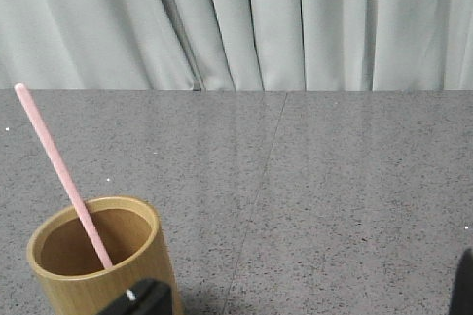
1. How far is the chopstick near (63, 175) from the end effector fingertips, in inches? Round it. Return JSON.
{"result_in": 10}
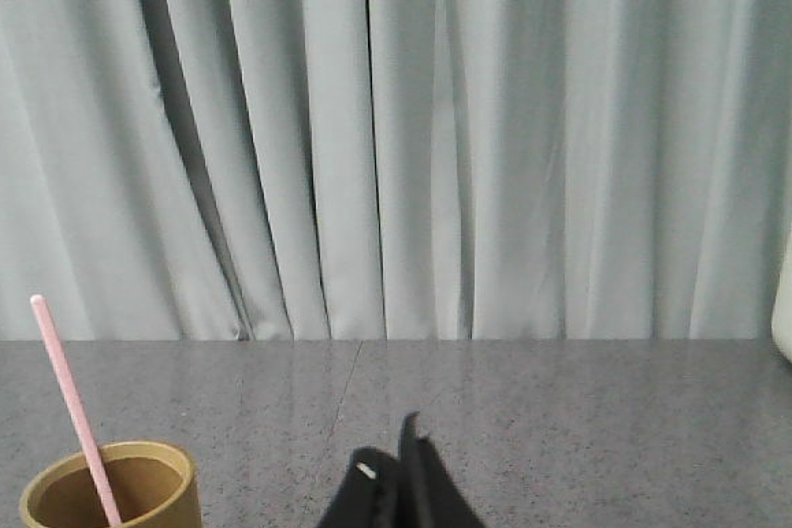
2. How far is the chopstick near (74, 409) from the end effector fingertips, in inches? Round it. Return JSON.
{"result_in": 12}
